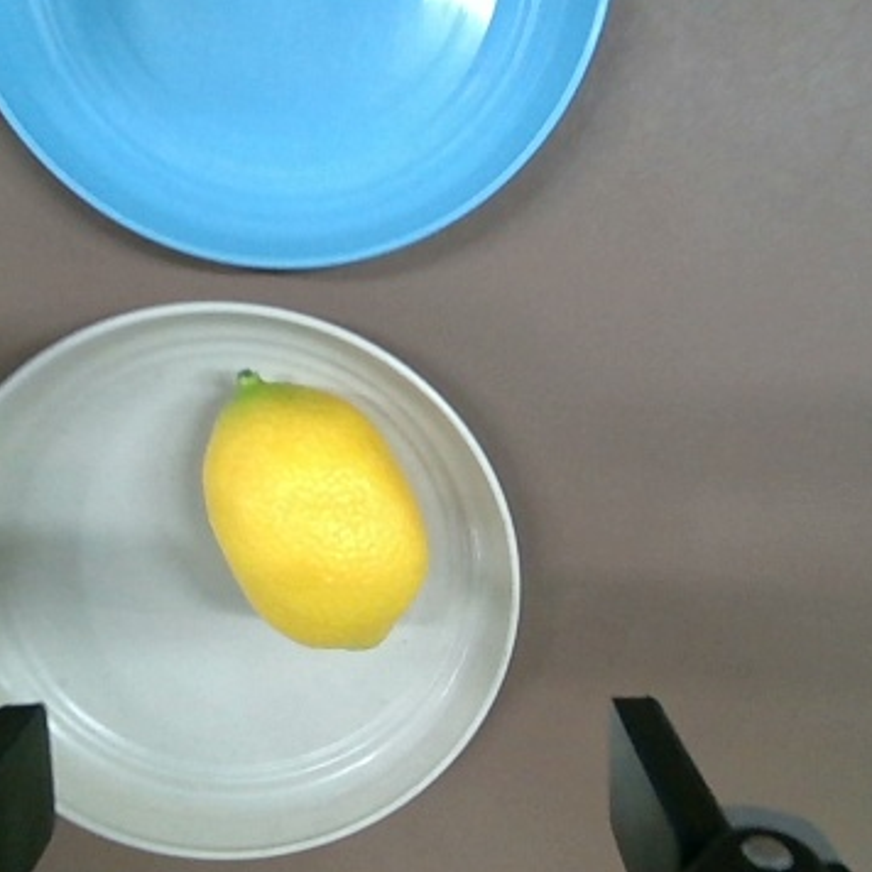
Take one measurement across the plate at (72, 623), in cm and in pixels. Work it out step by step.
Actual span ≈ 19.6 cm
Edge pixels: (7, 381), (437, 777)
Span in pixels = √((437 − 7)² + (777 − 381)²) = 585 px
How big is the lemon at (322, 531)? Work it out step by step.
Actual span ≈ 9.2 cm
Edge pixels: (240, 376), (381, 642)
Span in pixels = √((381 − 240)² + (642 − 376)²) = 301 px
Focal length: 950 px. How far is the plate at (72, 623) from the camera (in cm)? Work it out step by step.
Depth = focal length × actual span ÷ span in pixels = 950 × 19.6 ÷ 585 = 31.8 cm
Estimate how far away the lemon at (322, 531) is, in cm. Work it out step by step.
Depth = focal length × actual span ÷ span in pixels = 950 × 9.2 ÷ 301 = 29.0 cm
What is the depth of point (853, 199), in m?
0.319
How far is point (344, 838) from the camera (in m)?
0.358
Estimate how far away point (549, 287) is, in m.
0.321
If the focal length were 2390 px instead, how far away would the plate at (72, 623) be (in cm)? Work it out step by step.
Depth = focal length × actual span ÷ span in pixels = 2390 × 19.6 ÷ 585 = 80.1 cm
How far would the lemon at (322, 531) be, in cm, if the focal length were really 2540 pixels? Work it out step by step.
Depth = focal length × actual span ÷ span in pixels = 2540 × 9.2 ÷ 301 = 77.6 cm
